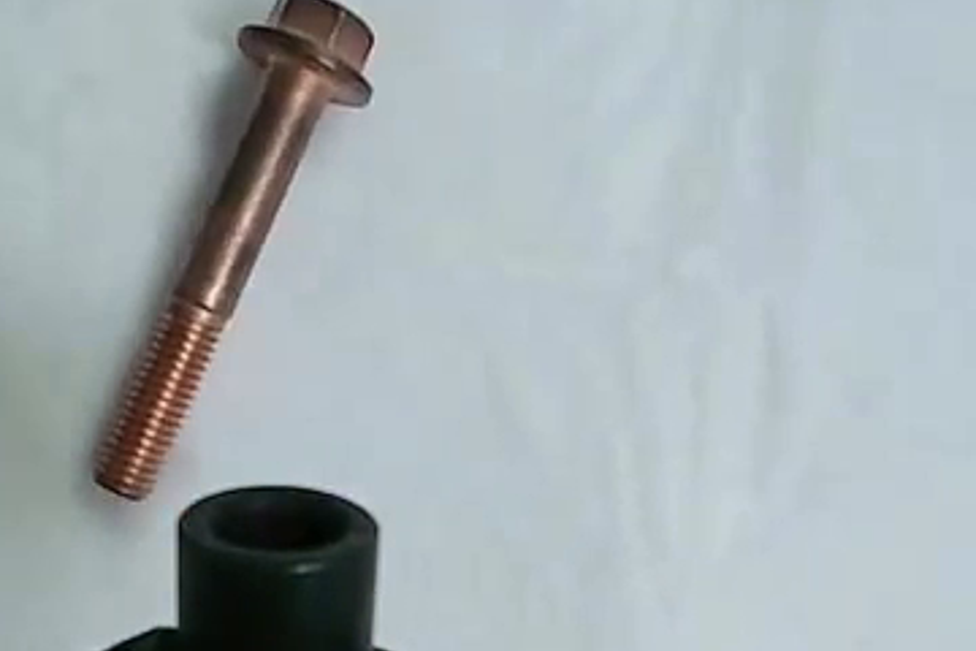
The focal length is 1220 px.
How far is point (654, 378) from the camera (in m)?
0.188
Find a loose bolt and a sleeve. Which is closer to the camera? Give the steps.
Loose bolt: pixel (237, 264), depth ≈ 17.7 cm
Sleeve: pixel (275, 627), depth ≈ 11.6 cm
Depths: 11.6 < 17.7
Answer: sleeve
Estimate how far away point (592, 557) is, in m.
0.188
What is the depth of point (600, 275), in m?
0.187
